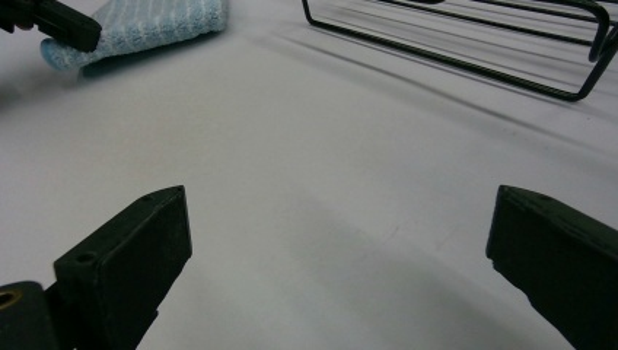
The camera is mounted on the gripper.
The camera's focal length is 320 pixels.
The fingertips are 4.0 cm off the tabletop.
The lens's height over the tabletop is 13.3 cm.
